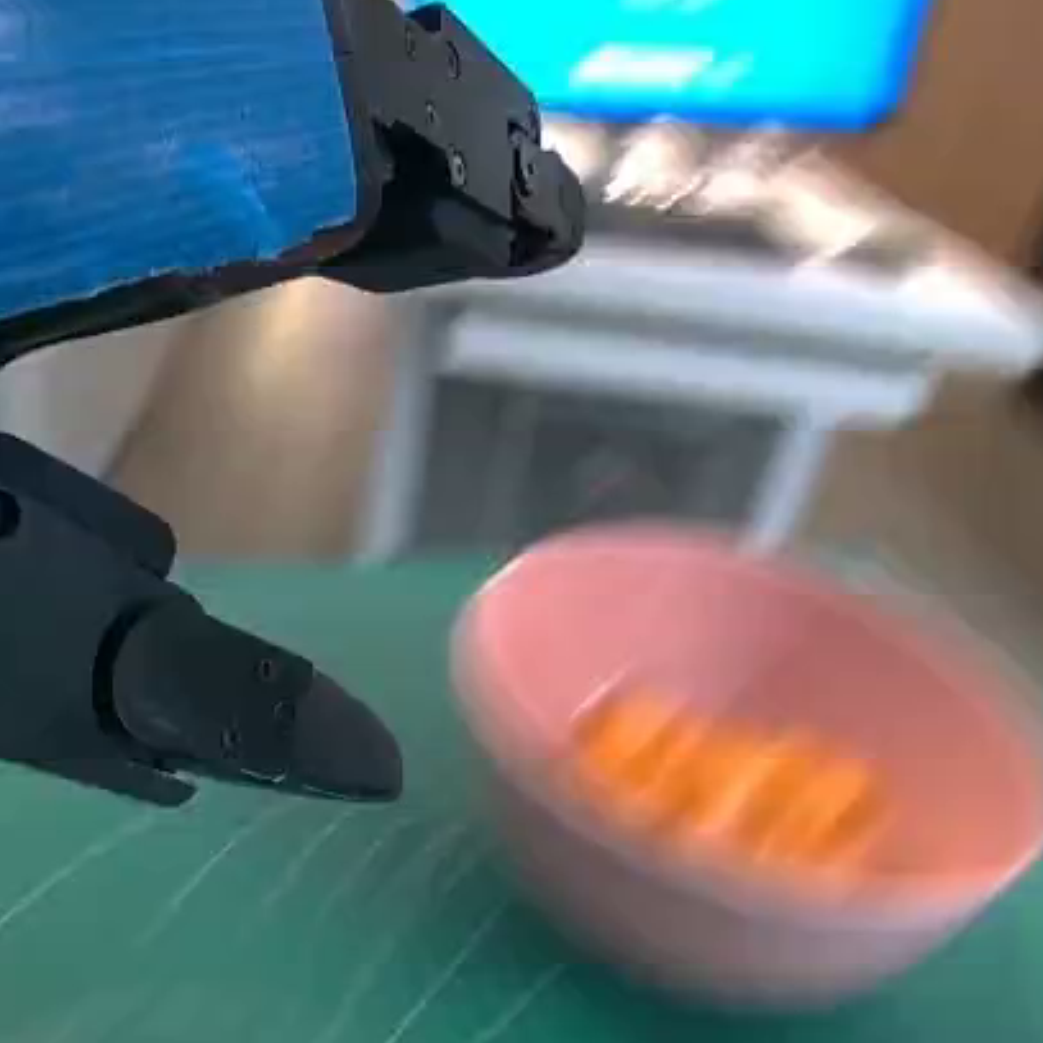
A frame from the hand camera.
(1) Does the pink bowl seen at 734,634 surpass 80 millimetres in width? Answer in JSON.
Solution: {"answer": true}
